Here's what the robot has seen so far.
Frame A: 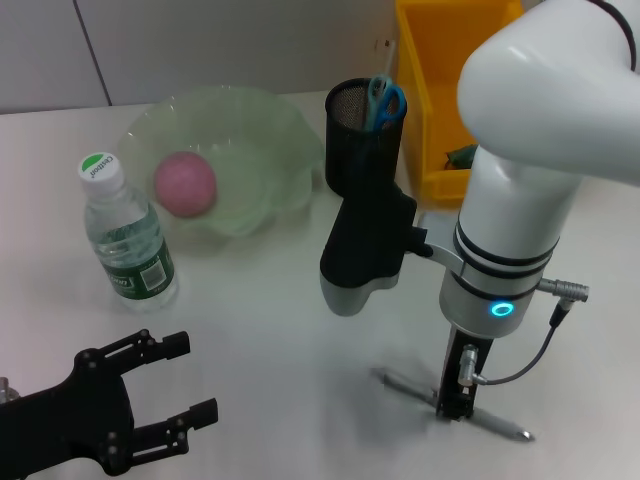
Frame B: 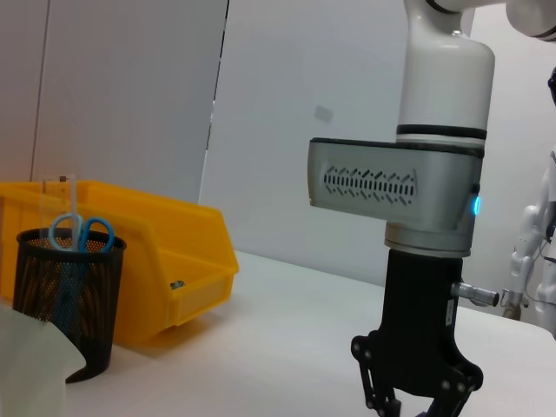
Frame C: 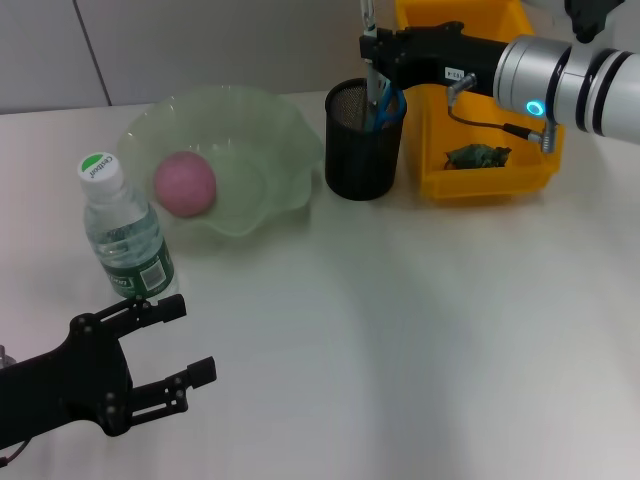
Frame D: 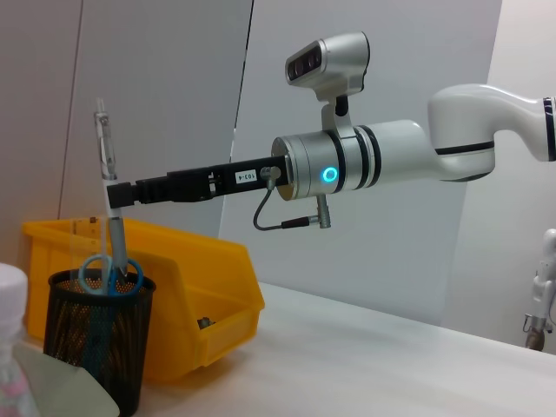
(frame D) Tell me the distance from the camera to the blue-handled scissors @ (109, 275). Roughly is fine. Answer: 436 millimetres
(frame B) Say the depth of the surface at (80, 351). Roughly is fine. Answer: 414 millimetres
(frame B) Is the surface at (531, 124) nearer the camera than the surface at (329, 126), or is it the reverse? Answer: The surface at (329, 126)
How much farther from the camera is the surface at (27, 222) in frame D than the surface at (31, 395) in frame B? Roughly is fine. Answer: 204 millimetres
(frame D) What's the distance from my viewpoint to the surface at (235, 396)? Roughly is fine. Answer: 493 millimetres
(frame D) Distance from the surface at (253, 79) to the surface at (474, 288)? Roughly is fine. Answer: 1842 millimetres
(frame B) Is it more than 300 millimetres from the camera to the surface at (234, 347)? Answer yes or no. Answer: Yes
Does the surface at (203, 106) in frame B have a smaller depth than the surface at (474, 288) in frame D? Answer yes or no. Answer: Yes
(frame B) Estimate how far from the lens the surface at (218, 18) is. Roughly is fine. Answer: 875 millimetres
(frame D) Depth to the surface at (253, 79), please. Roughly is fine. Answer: 912 millimetres
